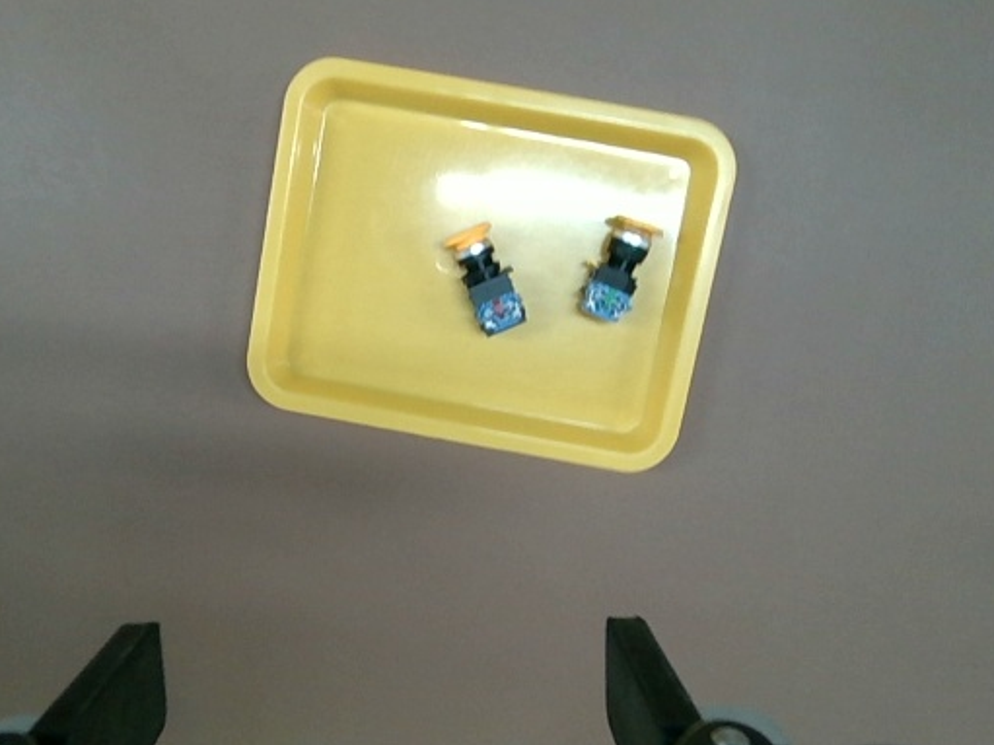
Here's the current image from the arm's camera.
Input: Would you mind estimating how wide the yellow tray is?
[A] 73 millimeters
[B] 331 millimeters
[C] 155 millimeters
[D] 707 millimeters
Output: [B]
